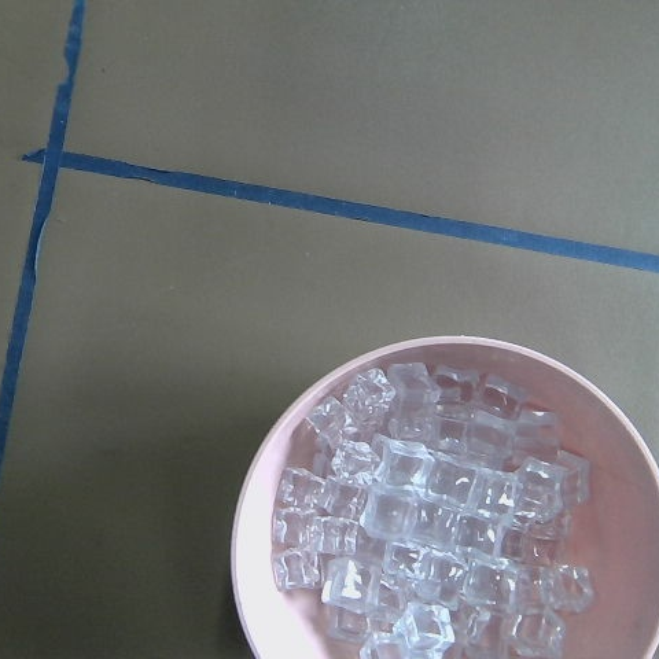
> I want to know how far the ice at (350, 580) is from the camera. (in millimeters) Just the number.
336
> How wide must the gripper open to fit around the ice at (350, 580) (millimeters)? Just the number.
27
